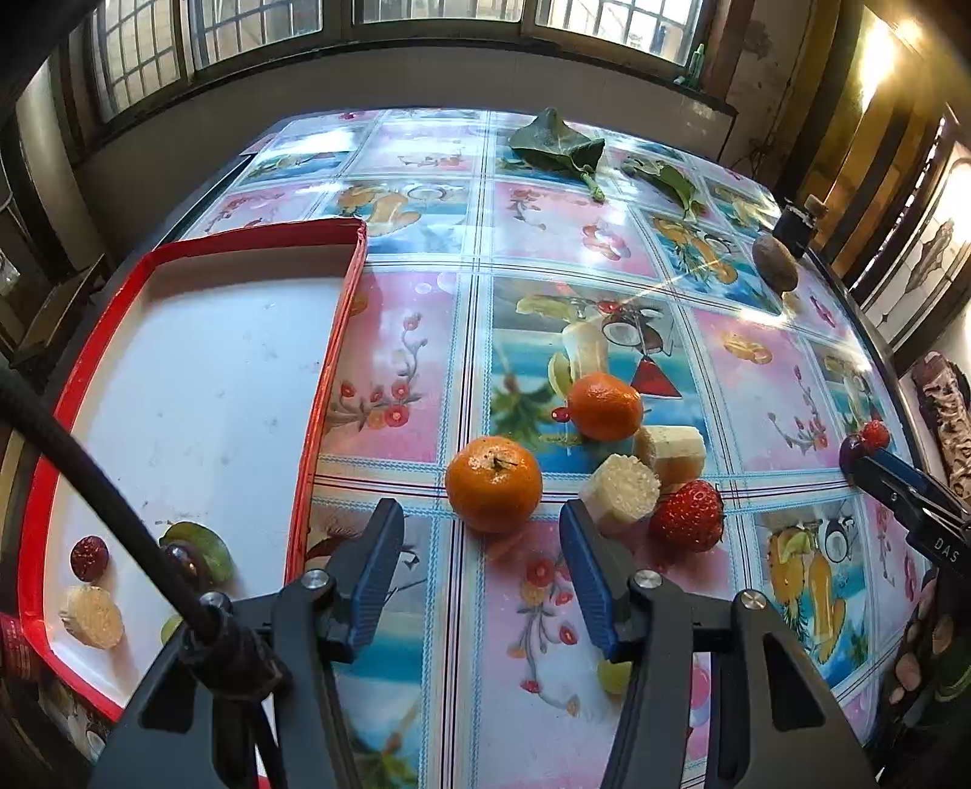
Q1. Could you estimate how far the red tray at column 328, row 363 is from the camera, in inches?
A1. ~5.7 inches

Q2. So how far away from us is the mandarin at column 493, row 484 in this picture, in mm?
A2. ~126 millimetres

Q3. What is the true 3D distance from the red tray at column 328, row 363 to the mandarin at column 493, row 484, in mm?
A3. ~83 millimetres

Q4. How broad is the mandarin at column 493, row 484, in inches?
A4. ~1.4 inches

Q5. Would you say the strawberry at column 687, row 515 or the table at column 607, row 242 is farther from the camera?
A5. the table

